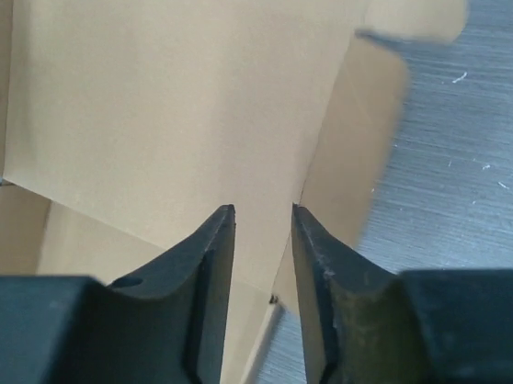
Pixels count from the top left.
Is the plain brown cardboard paper box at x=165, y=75 less than 10cm from the gripper's fingertips? Answer: No.
